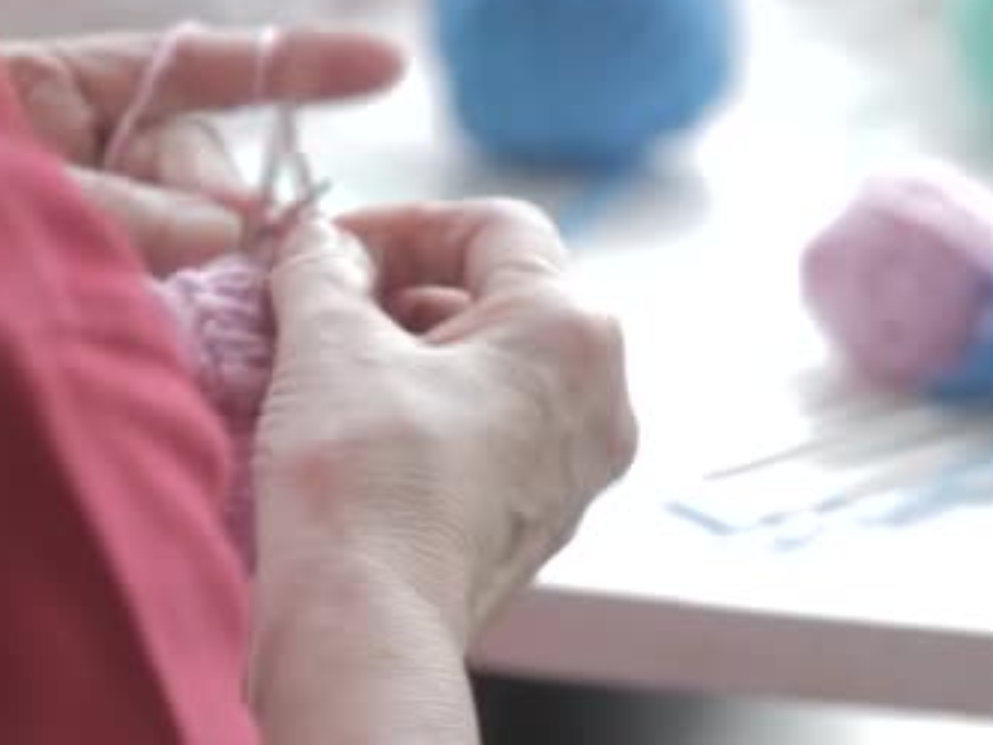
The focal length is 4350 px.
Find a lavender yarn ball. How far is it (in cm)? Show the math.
Position in the image: (907, 273)
Edge pixels: (847, 363), (967, 178)
Span in pixels = √((967 − 847)² + (363 − 178)²) = 221 px
Real span ≈ 6.4 cm
Depth = focal length × real span / span in pixels = 4350 × 6.4 / 221 = 126.0 cm
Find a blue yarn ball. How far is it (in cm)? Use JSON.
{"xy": [584, 16], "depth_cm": 135.8}
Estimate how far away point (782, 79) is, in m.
1.461
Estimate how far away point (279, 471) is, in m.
0.982
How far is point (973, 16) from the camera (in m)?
1.399
